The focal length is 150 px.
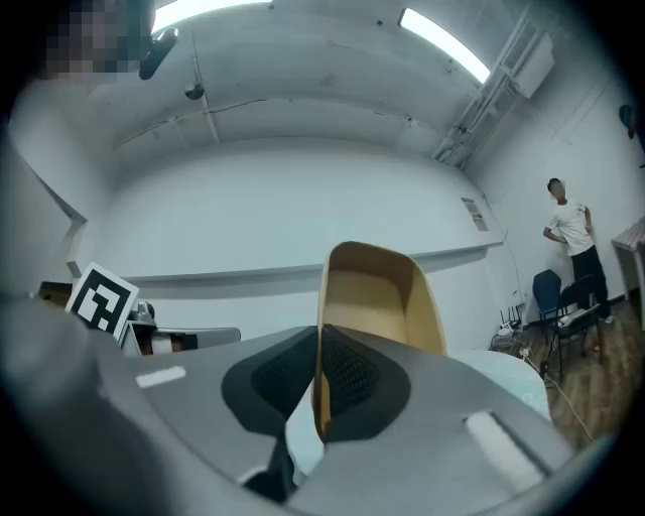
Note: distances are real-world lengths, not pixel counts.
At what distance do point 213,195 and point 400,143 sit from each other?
241.5 centimetres

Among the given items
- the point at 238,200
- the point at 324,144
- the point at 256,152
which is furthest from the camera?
the point at 324,144

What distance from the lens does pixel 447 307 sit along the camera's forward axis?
1.21 meters

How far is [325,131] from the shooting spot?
1.57m

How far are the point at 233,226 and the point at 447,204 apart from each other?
7.738 ft

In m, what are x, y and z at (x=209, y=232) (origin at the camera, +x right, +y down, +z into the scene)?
(-0.875, -0.179, 1.001)

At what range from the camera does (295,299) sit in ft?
3.55

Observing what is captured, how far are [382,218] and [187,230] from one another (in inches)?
64.62

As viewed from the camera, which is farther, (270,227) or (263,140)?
(263,140)

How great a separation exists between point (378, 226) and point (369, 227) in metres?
0.09

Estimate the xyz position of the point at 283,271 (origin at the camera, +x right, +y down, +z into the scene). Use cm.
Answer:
(-29.2, 11.7, 109.6)

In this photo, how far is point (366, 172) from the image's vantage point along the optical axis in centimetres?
148.5

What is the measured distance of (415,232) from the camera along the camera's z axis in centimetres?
127.7

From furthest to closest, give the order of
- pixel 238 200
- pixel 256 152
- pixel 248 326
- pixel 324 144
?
pixel 324 144
pixel 256 152
pixel 238 200
pixel 248 326

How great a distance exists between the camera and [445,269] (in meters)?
1.38

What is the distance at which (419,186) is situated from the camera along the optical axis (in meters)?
1.57

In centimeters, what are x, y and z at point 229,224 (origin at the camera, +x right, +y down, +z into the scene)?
(-72.2, -24.2, 104.8)

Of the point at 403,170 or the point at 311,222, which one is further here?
the point at 403,170

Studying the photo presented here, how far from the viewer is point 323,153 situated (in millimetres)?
1503

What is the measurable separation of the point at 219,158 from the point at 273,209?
1008 millimetres

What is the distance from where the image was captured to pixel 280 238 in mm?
1065

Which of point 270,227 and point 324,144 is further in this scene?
point 324,144

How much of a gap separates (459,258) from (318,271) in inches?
66.32
